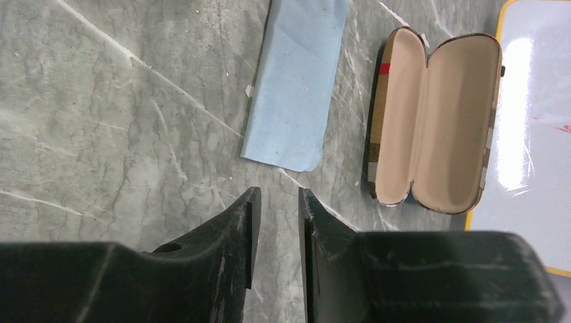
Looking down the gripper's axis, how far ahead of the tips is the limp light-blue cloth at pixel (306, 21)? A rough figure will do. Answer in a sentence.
The remaining forward travel before the fingers are even with the limp light-blue cloth at pixel (306, 21) is 12 centimeters.
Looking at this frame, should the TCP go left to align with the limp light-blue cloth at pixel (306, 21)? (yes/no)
No.
